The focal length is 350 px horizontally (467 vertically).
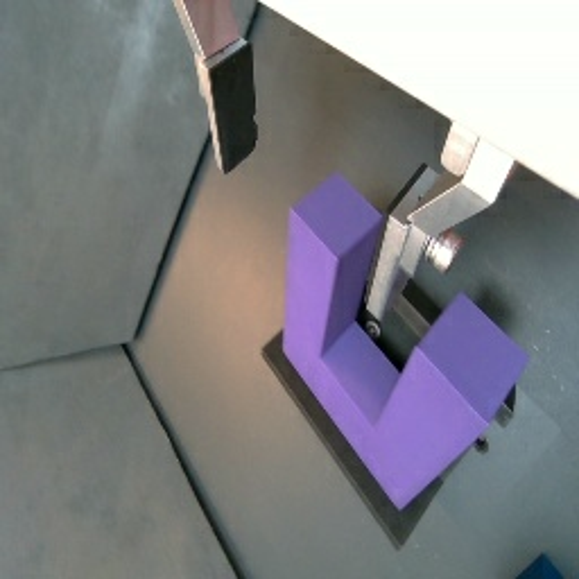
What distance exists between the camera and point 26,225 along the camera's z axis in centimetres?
32.8

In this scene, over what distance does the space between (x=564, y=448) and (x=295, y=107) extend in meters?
0.230

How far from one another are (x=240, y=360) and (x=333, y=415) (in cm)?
10.9

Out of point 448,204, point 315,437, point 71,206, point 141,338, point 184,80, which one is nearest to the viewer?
point 448,204

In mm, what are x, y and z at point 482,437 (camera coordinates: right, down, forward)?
(113, 63, 198)

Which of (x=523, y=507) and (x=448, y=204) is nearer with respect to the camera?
(x=448, y=204)

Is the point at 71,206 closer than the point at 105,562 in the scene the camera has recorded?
No

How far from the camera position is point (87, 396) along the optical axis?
0.365 m

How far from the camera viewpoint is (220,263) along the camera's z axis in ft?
1.022

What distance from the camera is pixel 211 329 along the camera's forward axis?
1.046ft

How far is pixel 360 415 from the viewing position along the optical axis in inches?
7.28

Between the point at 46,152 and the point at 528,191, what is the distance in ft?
1.192

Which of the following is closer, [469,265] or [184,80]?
[469,265]

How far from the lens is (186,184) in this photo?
1.058 ft

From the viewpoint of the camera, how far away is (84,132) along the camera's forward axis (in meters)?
0.303

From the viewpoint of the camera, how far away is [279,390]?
27.8 cm

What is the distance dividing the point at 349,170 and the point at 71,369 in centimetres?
33.2

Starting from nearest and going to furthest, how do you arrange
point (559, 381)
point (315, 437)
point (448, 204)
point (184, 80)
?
1. point (448, 204)
2. point (559, 381)
3. point (315, 437)
4. point (184, 80)

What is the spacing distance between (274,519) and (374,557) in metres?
0.082

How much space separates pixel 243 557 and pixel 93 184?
281 millimetres

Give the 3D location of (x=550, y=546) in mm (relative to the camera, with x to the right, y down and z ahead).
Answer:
(139, 100, 182)

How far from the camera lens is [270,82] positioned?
280mm

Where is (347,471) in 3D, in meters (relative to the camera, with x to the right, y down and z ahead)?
(0.037, 0.080, 0.205)
